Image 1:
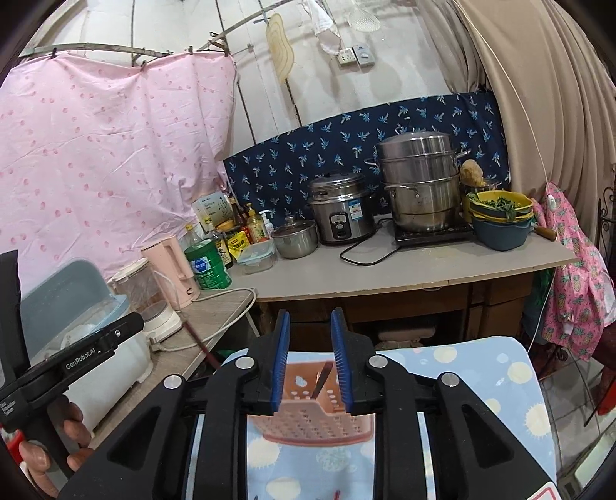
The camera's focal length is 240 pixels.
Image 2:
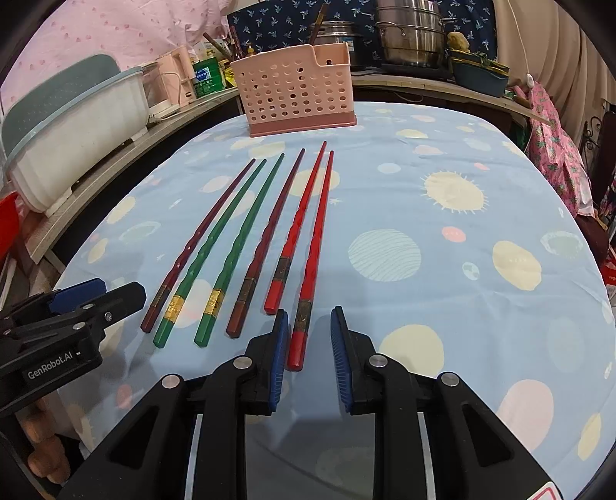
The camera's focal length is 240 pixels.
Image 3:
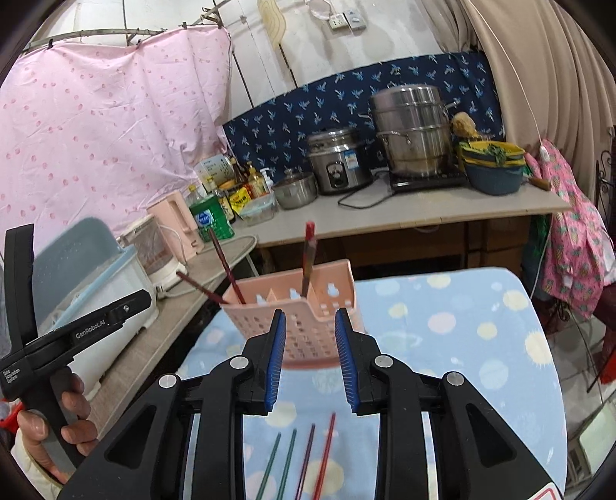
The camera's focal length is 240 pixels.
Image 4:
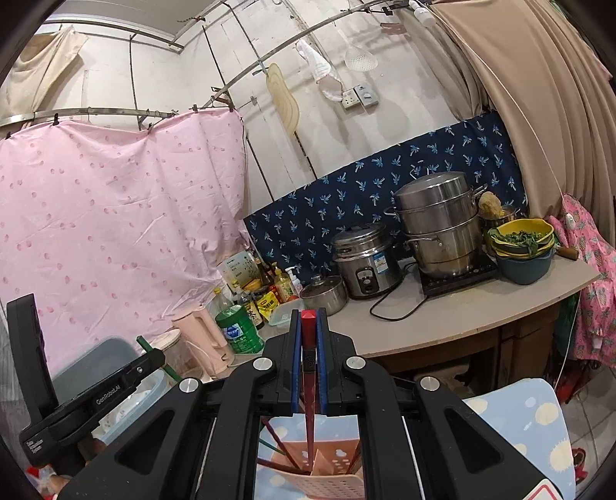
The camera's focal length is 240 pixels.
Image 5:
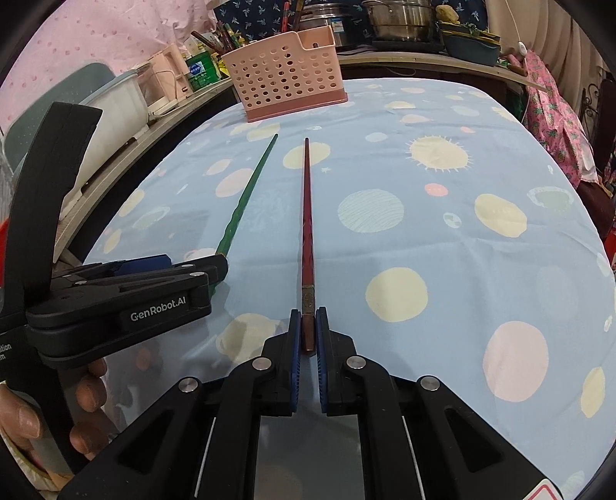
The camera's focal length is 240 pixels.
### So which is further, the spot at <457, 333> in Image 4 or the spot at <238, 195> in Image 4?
The spot at <238, 195> in Image 4 is farther.

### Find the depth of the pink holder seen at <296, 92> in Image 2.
Estimated at 30.3cm.

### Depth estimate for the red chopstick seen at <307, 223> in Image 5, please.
The camera is 17.3cm from the red chopstick seen at <307, 223> in Image 5.

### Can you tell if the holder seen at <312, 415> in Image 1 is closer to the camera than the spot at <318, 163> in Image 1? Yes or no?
Yes

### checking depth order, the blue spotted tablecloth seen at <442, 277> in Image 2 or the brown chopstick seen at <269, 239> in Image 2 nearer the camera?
Going with the blue spotted tablecloth.

